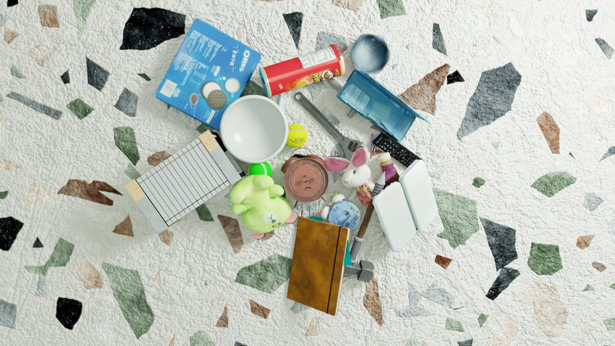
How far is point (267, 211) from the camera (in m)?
1.109
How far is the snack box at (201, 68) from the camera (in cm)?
117.7
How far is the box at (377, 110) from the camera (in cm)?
114.6
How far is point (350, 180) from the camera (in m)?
1.151
